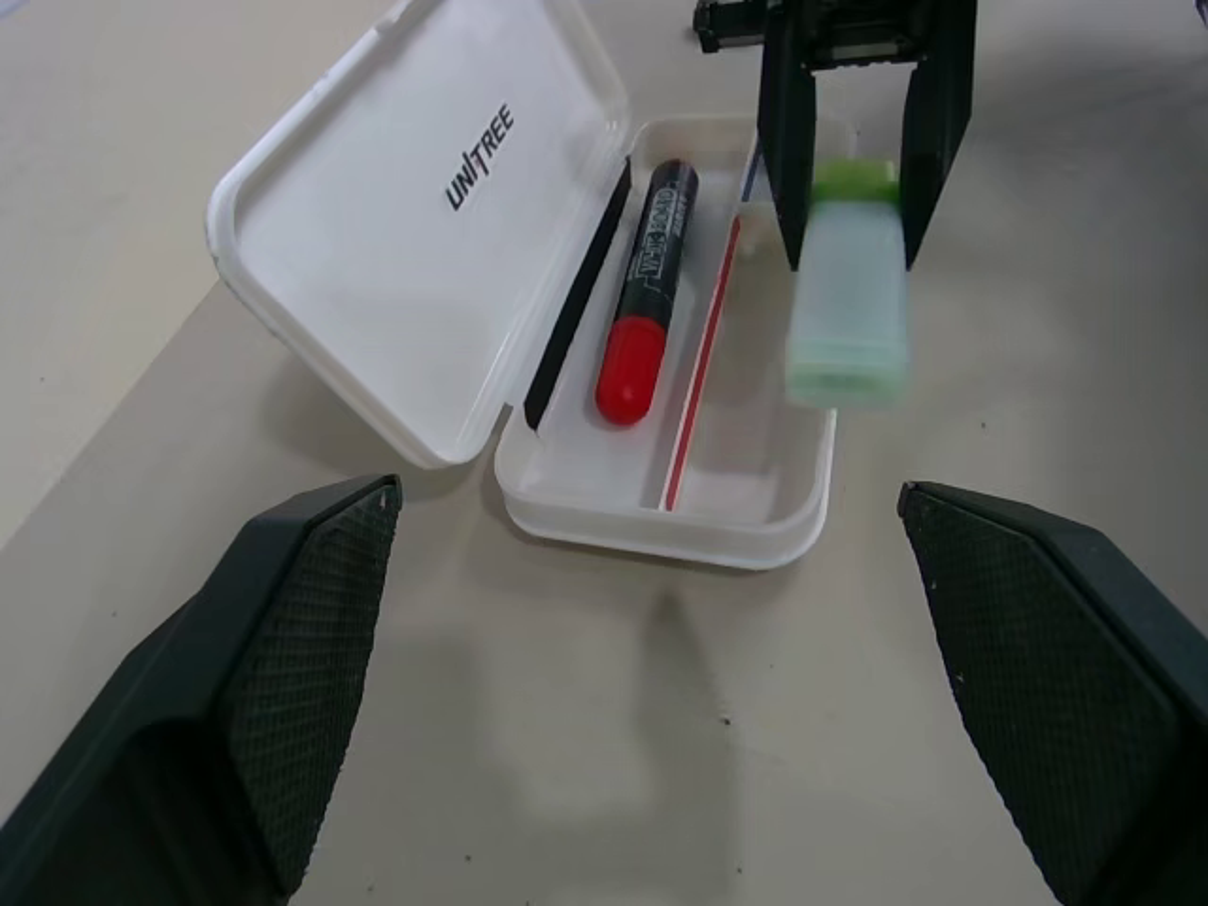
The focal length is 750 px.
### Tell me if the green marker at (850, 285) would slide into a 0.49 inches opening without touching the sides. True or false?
false

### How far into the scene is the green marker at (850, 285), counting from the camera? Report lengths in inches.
roughly 6.5 inches

